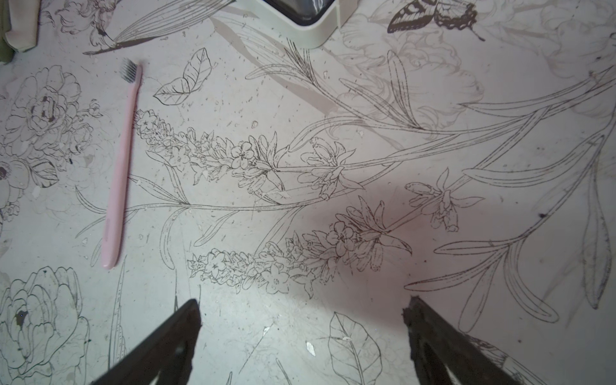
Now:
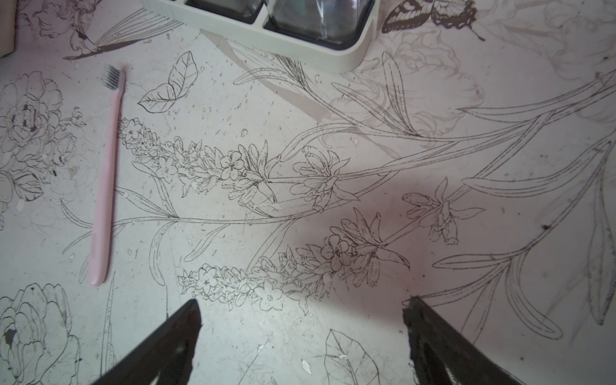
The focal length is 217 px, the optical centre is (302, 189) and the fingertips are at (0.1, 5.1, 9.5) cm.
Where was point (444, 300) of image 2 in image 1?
[444, 284]
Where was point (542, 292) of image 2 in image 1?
[539, 277]
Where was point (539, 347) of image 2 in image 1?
[536, 330]
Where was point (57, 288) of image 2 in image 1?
[69, 271]
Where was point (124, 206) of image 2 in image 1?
[137, 193]
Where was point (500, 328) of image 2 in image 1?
[499, 311]
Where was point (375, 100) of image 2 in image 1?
[380, 95]
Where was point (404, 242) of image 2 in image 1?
[407, 228]
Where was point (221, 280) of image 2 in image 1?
[229, 264]
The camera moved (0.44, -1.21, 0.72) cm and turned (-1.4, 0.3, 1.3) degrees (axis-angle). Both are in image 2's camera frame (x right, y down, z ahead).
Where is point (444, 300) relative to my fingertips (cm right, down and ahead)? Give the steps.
In image 1: (444, 284)
Lens distortion: small
Corrected for the turn = (444, 284) rotated by (1.4, -0.3, -1.3) degrees = (443, 274)
Shift in y = 274 - 300 = -26 px
Pixels from centre = 274 - 189 = 85 px
Depth = (focal length * move down - pixels from centre * move ahead) / shift = (217 * (-1.21) - 85 * 0.72) / (-26) = (-262.57 - 61.2) / (-26) = -323.77 / (-26) = 12.5 cm
Right of the camera: about 8.2 cm
Down from the camera: about 6.0 cm
Offset = (right, down, depth) - fingertips = (8.2, 6.0, 12.5) - (0.1, 5.1, 9.5) = (8.1, 0.9, 3.0) cm
If I closed now, would that point be between the fingertips? no
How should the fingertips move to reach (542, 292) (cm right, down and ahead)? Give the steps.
In image 1: (539, 277)
Lens distortion: small
Corrected for the turn = (539, 277) rotated by (1.4, -0.3, -1.3) degrees = (536, 265)
Shift in y = 265 - 292 = -27 px
Pixels from centre = 265 - 189 = 76 px
Depth = (focal length * move down - pixels from centre * move ahead) / shift = (217 * (-1.21) - 76 * 0.72) / (-27) = (-262.57 - 54.72) / (-27) = -317.29 / (-27) = 11.8 cm
Right of the camera: about 13.1 cm
Down from the camera: about 5.2 cm
Offset = (right, down, depth) - fingertips = (13.1, 5.2, 11.8) - (0.1, 5.1, 9.5) = (13.0, 0.1, 2.3) cm
If I closed now, would that point be between the fingertips? no
